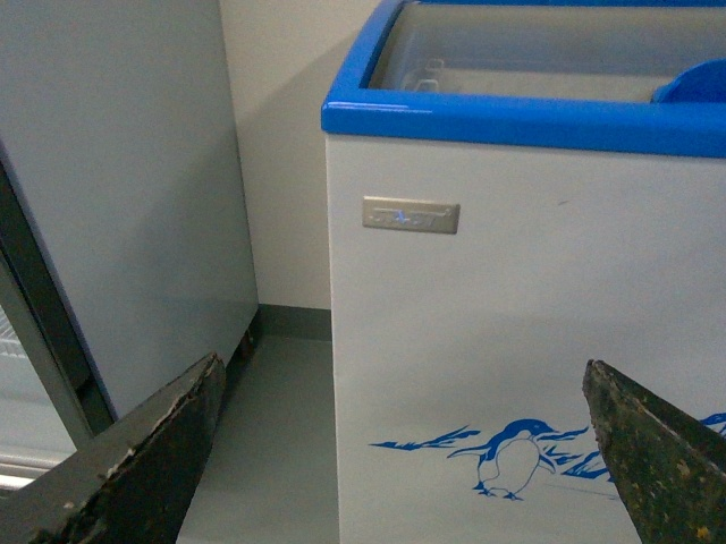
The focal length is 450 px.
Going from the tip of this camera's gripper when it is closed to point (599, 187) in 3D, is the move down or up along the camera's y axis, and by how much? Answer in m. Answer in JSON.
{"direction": "up", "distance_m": 0.082}

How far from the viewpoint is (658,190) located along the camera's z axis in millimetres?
294

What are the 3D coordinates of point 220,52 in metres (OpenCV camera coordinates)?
(-0.256, -0.407, 0.810)

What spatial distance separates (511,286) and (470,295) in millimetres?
32

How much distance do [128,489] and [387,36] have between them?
51.7cm

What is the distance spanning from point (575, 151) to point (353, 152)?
0.478 feet

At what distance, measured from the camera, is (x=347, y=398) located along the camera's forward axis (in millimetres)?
441

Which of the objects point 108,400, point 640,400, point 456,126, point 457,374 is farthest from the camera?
point 108,400

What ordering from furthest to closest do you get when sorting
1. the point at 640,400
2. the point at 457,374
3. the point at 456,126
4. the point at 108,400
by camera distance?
the point at 108,400 → the point at 457,374 → the point at 456,126 → the point at 640,400

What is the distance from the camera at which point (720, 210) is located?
29.5 cm

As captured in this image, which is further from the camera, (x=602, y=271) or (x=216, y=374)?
(x=602, y=271)

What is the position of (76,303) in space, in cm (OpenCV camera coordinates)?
(-32.8, 2.8, 51.4)

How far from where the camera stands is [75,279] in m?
0.509

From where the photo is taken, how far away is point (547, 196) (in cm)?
30.8

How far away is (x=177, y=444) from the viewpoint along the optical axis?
79mm

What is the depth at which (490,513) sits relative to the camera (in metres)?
0.501

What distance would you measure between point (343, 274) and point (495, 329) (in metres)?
0.132

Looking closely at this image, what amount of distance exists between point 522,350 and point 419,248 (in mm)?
127

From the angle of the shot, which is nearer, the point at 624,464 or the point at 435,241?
the point at 624,464

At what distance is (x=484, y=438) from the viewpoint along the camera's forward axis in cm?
43.9

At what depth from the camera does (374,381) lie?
1.387ft

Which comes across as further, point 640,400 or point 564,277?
point 564,277

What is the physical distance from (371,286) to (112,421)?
0.457 meters

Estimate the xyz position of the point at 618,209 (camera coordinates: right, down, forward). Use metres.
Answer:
(0.174, -0.047, 0.305)

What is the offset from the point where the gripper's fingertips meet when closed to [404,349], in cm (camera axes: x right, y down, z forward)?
(2.8, 4.1, 29.5)

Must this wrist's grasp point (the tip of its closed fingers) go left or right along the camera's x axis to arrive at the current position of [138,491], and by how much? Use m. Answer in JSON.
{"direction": "left", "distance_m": 0.043}

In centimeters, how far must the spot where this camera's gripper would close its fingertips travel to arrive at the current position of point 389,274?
26.0
